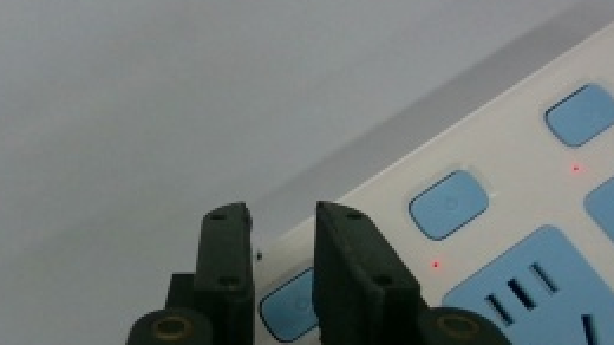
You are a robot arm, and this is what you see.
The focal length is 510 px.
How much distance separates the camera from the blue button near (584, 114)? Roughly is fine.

13 centimetres

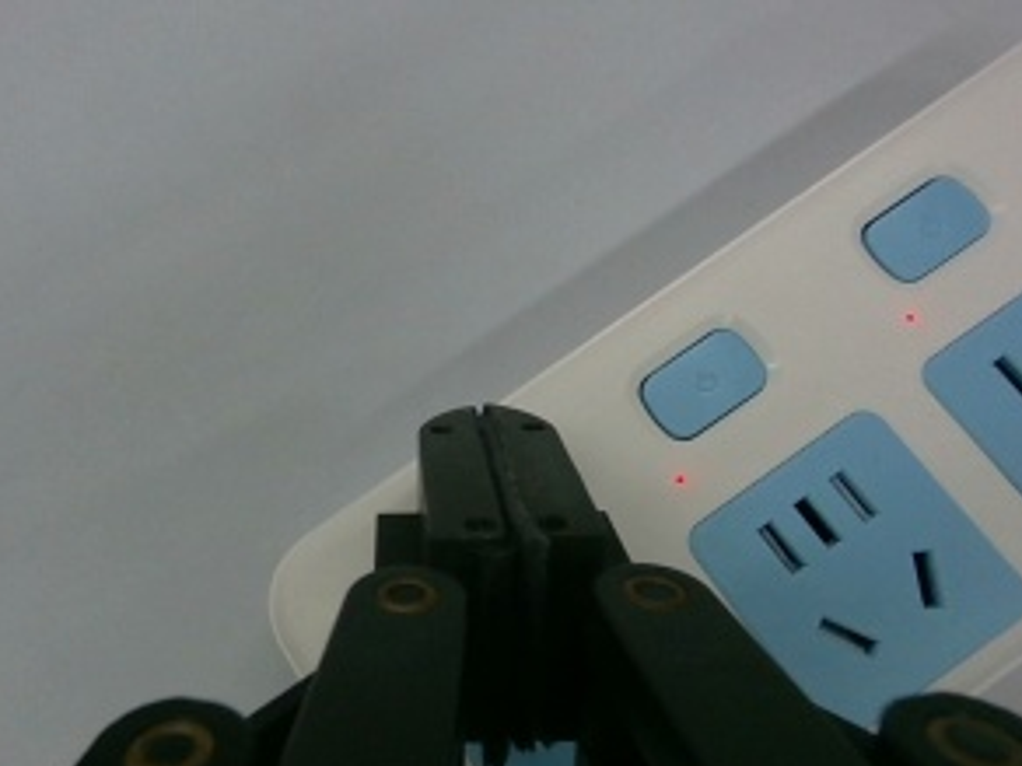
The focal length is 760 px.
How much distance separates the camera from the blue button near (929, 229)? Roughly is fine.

11 centimetres

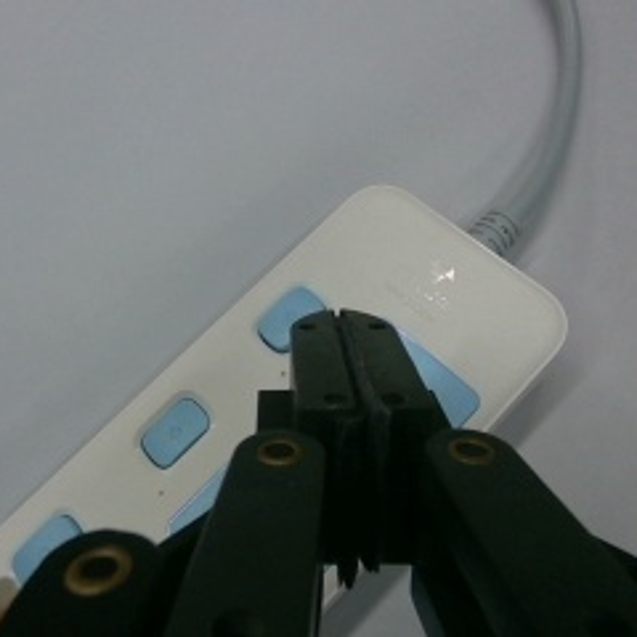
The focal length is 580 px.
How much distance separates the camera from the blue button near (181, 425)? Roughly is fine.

15 centimetres

